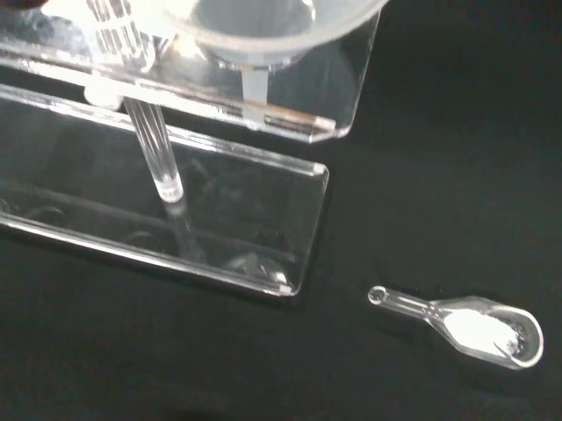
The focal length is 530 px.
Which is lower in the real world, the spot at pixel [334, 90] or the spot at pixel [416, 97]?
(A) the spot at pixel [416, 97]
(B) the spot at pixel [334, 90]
(A)
